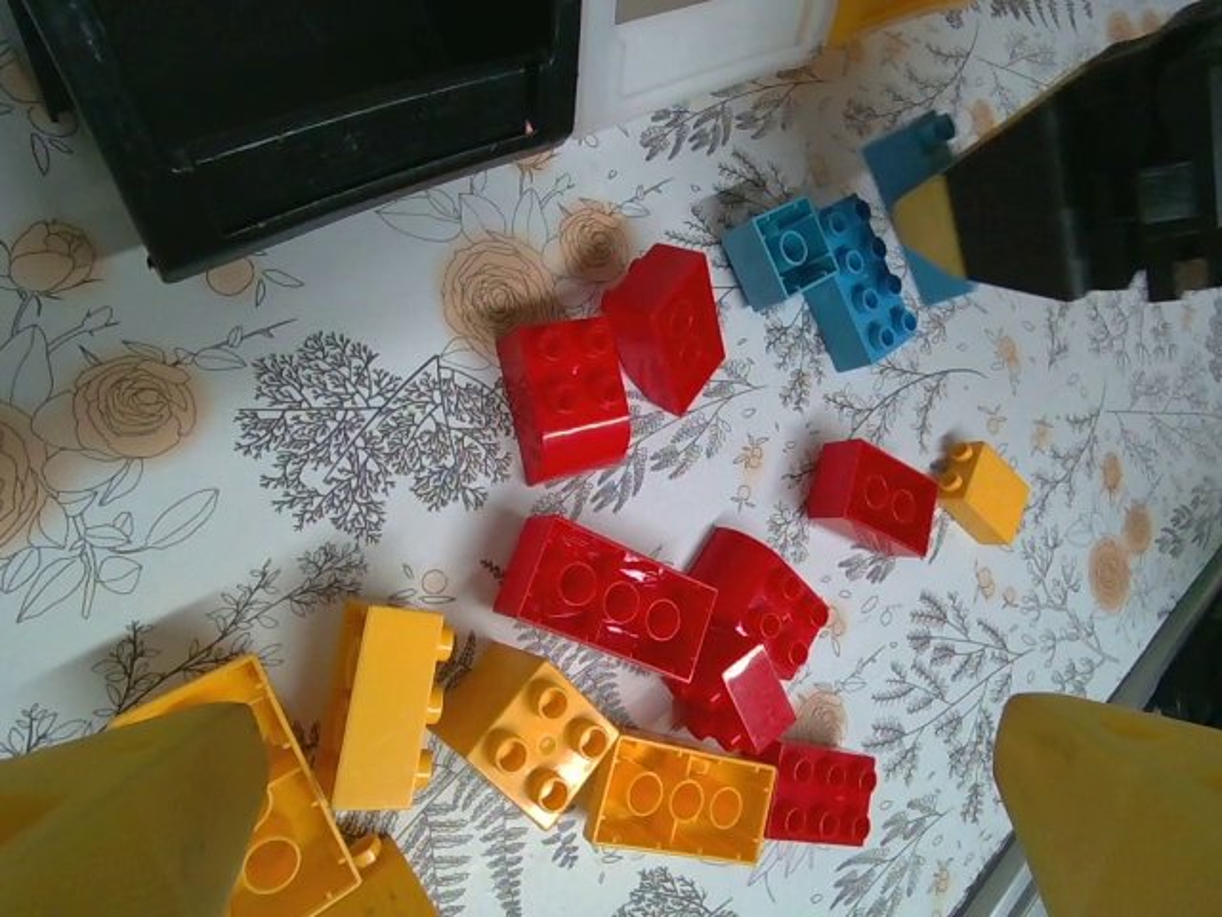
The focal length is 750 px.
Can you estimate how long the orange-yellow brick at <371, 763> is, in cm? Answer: 4.8cm
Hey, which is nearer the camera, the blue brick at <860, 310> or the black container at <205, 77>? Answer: The black container
